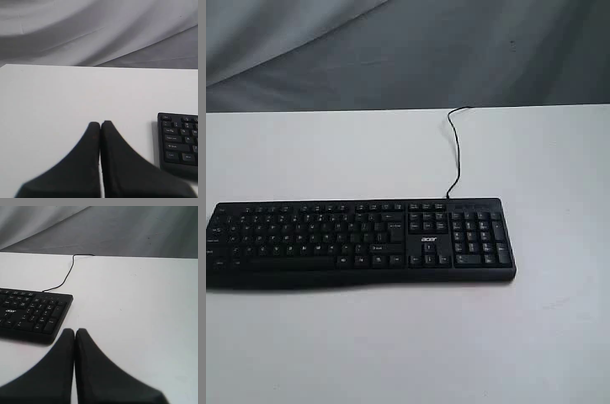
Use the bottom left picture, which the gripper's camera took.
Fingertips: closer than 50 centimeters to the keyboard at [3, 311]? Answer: Yes.
